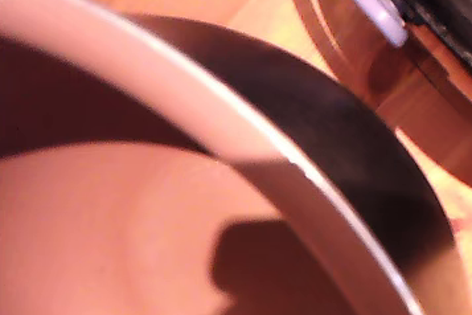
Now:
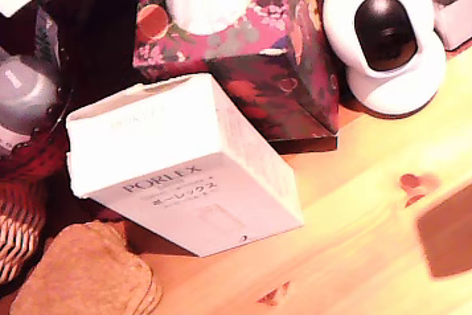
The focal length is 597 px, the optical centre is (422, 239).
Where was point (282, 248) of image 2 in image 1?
out of view
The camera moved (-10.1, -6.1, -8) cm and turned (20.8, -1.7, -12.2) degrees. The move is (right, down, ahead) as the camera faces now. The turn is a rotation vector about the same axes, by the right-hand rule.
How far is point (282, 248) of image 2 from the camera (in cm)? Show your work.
Same point in image 1: out of view, so can't triangulate
Depth by eye ~ 44.1 cm
